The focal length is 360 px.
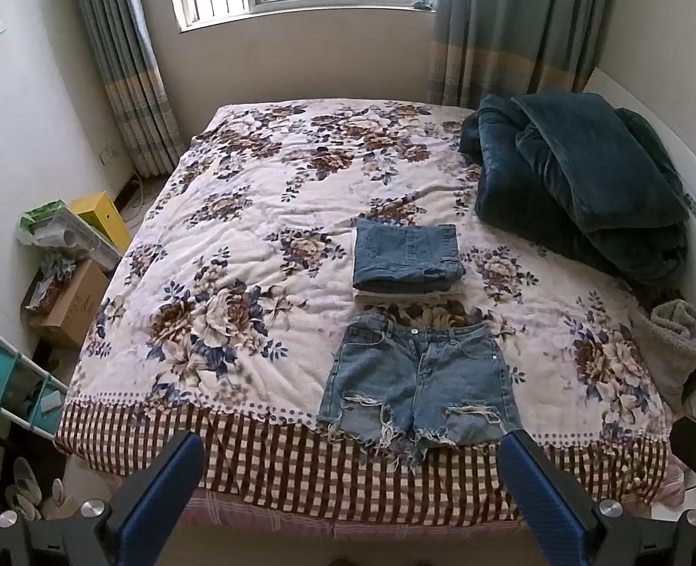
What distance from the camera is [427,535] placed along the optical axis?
0.612 m

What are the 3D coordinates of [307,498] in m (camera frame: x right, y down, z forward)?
(-0.084, 0.439, 0.631)

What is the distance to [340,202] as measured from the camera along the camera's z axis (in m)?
1.198

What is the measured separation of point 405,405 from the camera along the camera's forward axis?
2.454 ft

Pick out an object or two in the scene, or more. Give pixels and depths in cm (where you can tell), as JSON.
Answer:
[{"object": "grey towel", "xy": [676, 340]}, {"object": "floral bedspread", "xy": [232, 259], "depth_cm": 105.3}]

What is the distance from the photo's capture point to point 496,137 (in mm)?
1149

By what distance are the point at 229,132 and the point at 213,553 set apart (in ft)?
5.935

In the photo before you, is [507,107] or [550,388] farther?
[507,107]

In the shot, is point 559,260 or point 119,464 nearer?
point 119,464

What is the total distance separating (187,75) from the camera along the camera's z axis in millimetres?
1817

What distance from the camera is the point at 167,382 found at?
80.4 centimetres

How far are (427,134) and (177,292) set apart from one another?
1212mm

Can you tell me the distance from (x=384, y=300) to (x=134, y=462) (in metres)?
0.775

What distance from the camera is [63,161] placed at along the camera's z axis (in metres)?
1.530

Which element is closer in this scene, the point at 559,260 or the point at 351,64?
the point at 559,260

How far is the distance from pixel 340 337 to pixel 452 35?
1644mm

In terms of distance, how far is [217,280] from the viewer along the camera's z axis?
1.003 metres

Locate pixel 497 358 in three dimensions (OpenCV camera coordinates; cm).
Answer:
(37.7, 18.2, 82.4)
